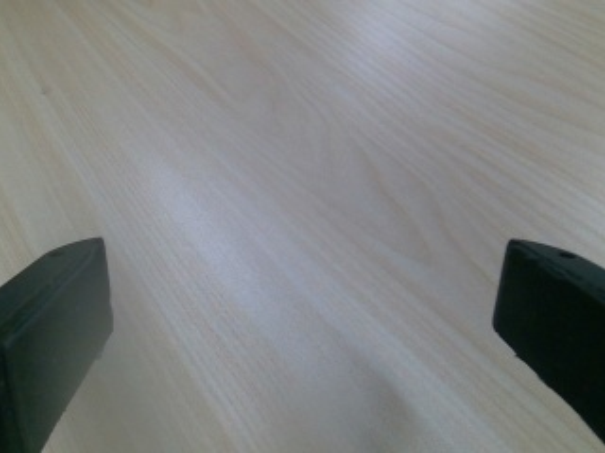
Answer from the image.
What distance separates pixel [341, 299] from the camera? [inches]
6.5
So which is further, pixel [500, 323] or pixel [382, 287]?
pixel [382, 287]
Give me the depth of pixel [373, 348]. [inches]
6.1
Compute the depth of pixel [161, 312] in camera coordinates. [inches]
6.3
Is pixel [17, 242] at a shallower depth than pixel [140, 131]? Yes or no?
Yes
